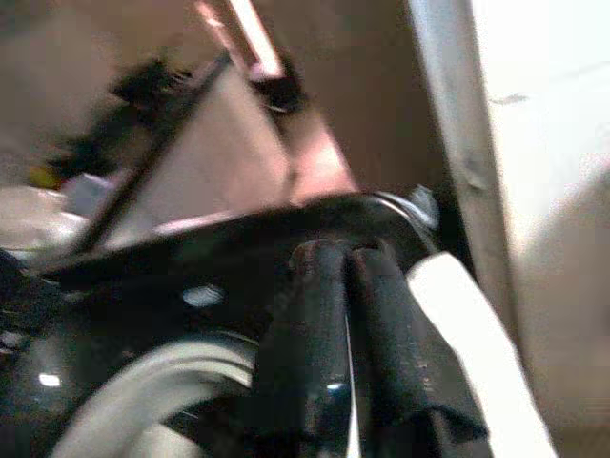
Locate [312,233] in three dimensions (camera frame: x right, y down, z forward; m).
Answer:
(0.003, 0.005, 0.345)

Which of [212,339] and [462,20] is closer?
[462,20]

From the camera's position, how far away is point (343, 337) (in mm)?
65

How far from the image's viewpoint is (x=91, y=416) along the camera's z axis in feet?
1.51

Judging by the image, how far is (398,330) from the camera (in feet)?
0.21

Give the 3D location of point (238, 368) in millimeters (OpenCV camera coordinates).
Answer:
(-79, 161, 444)

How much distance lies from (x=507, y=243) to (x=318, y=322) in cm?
50.0

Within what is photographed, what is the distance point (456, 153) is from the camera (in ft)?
1.37

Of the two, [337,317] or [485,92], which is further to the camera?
[485,92]

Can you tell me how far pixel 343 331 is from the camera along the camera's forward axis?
6.7 cm

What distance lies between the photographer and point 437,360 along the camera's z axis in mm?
62

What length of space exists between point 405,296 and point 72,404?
0.52 metres

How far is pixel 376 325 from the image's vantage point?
67mm

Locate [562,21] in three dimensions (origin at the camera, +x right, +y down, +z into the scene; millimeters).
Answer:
(205, -166, 311)

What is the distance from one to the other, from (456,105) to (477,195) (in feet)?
0.39

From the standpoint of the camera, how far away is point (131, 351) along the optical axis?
470 mm

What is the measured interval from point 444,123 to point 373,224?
0.15m

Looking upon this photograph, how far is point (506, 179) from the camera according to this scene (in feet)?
1.38

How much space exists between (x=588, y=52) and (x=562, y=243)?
0.25 meters

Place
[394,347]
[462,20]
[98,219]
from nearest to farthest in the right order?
1. [394,347]
2. [462,20]
3. [98,219]

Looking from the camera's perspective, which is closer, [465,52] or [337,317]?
[337,317]

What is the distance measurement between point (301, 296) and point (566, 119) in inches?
16.03

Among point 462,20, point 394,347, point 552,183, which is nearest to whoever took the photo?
point 394,347
